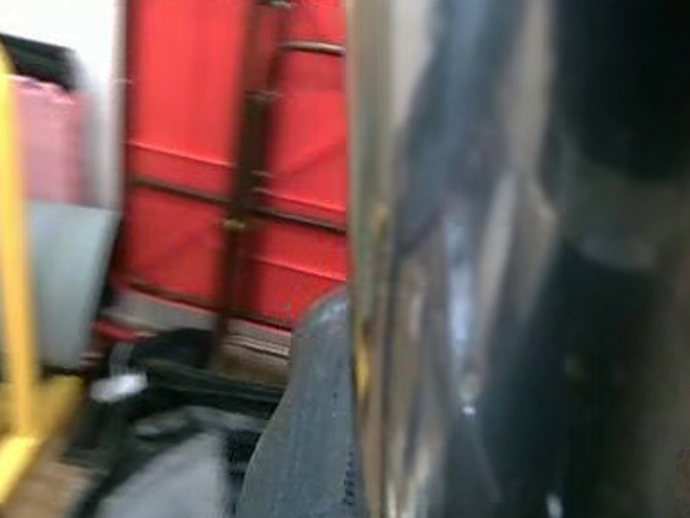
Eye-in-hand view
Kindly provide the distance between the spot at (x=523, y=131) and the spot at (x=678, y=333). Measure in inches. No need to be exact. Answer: 1in.
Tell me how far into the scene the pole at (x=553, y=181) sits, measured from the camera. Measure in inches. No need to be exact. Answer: 3in.
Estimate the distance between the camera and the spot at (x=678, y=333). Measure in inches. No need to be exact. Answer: 3in.
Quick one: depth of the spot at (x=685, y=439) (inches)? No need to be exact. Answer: 3in.
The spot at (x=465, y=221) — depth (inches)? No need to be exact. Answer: 3in.
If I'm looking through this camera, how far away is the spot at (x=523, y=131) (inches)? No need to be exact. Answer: 3in.
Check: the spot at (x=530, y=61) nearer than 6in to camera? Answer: Yes.
